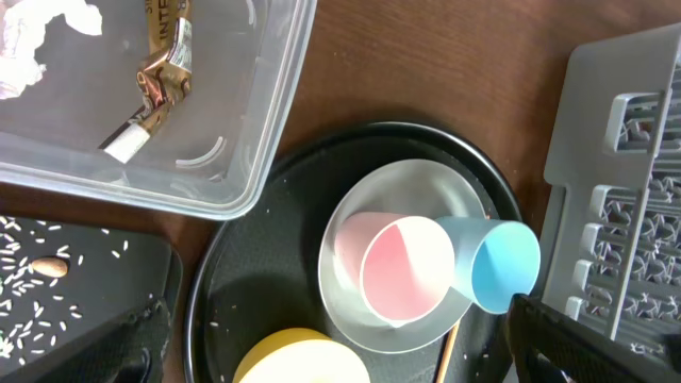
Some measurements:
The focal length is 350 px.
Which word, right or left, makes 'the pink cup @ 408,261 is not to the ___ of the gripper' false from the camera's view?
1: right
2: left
1
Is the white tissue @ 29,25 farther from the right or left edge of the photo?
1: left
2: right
2
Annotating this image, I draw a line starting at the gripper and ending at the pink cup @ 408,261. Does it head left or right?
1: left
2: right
2
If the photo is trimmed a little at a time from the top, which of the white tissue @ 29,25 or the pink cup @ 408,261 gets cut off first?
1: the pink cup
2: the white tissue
2
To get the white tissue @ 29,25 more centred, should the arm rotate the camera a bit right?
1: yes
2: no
2
